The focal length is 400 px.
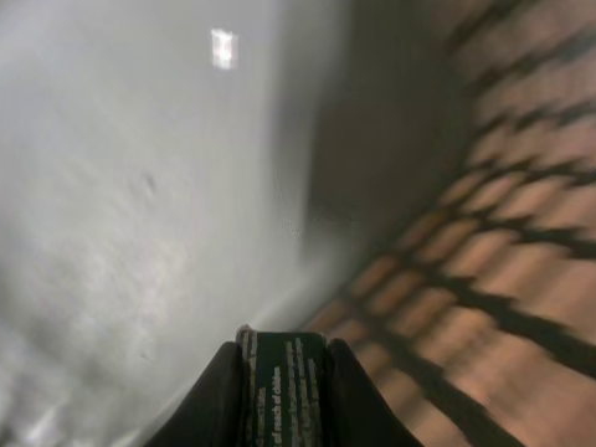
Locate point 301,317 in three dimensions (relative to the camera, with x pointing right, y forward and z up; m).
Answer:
(0.002, 0.259, -0.060)

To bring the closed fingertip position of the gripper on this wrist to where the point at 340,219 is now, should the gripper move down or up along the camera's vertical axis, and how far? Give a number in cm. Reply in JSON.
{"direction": "up", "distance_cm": 3.7}

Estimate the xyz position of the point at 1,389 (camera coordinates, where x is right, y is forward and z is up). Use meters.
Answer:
(-0.176, 0.227, -0.099)

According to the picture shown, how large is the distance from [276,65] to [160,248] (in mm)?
131

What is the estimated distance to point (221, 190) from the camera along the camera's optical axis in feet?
0.798

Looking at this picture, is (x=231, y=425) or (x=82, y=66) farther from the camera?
(x=82, y=66)

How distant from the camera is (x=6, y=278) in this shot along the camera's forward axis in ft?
0.728

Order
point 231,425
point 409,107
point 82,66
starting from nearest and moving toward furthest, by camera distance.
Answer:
point 231,425 → point 82,66 → point 409,107

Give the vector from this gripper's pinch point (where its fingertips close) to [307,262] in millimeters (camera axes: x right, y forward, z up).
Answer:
(12, 162, 9)

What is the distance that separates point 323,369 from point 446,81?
0.226m

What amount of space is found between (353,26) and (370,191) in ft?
0.335

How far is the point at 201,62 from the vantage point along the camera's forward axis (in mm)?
234

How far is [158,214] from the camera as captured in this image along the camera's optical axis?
23.6cm

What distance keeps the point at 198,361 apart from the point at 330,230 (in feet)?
0.386

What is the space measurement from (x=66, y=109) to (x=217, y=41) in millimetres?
96

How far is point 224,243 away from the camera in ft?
0.808

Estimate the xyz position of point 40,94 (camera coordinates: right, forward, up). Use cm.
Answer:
(-14.6, 21.9, 7.3)

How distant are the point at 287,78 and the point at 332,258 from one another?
4.53 inches

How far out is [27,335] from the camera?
8.94 inches

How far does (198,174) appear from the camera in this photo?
23.9cm

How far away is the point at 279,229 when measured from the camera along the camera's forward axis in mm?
252

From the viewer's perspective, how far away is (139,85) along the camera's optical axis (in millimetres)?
229

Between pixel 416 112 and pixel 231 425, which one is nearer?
pixel 231 425

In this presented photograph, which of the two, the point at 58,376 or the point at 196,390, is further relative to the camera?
the point at 58,376

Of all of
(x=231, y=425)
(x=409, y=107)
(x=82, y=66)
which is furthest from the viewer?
(x=409, y=107)

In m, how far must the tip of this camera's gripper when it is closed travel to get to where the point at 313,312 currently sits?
0.166

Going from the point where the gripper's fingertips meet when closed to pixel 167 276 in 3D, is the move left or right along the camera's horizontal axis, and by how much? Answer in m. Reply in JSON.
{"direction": "left", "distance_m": 0.073}
